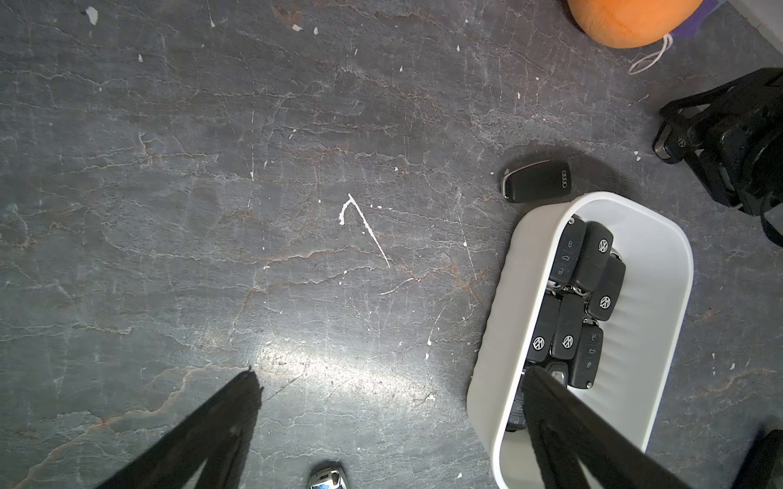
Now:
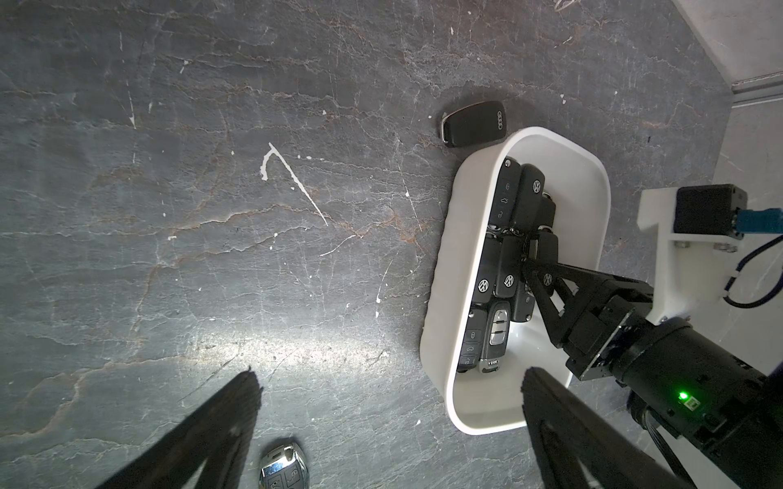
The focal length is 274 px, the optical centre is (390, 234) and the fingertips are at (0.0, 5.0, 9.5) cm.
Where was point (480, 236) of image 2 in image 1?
[539, 291]
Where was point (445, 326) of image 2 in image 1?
[496, 379]
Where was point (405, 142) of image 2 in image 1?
[467, 195]
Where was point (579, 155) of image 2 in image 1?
[656, 221]
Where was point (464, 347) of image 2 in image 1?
[514, 405]
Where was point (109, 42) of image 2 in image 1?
[245, 117]
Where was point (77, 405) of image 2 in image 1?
[182, 395]
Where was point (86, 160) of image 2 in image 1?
[217, 203]
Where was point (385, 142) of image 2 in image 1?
[447, 195]
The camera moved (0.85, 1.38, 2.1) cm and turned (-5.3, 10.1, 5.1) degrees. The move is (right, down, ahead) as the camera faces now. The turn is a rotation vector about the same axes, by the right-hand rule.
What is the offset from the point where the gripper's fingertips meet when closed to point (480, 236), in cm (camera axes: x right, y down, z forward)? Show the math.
Same point in image 1: (539, 291)
Lens distortion: small, but non-square pixels can throw off triangulation
Estimated depth ~ 20.5 cm
Right of the camera = (x - centre x) * depth / focal length = (480 - 390) * 20.5 / 274 = 6.7 cm
Down from the camera = (y - centre y) * depth / focal length = (236 - 234) * 20.5 / 274 = 0.1 cm
Offset = (right, down, depth) - fingertips = (6.7, 0.1, 20.5) - (0.0, 5.0, 9.5) = (6.7, -4.9, 11.0) cm
Is that point where the fingertips would close? no
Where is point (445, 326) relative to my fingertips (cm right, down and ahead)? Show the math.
Same point in image 1: (496, 379)
Lens distortion: small
Without the rotation = (496, 379) rotated by (5.3, -10.1, -5.1) degrees = (451, 335)
Shift in y = 335 - 326 = 9 px, too small to triangulate
Estimated depth ~ 22.7 cm
Right of the camera ~ 4.6 cm
Down from the camera ~ 7.1 cm
Offset = (right, down, depth) - fingertips = (4.6, 7.1, 22.7) - (0.0, 5.0, 9.5) = (4.6, 2.1, 13.2) cm
Is that point where the fingertips would close? no
